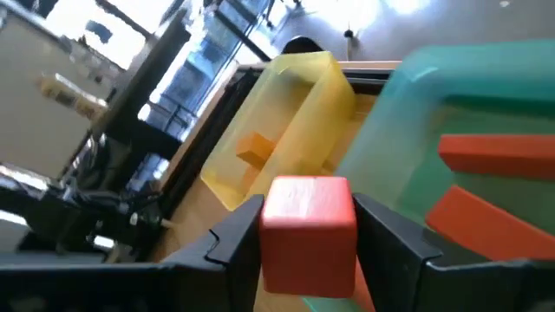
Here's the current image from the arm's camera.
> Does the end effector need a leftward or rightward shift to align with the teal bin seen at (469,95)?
That's right.
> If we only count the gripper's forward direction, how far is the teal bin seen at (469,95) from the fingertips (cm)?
That'd be 12.5 cm.
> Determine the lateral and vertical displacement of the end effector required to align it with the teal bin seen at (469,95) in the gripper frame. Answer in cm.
It's 13.4 cm to the right and 2.4 cm up.
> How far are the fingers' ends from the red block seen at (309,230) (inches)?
roughly 1.0 in
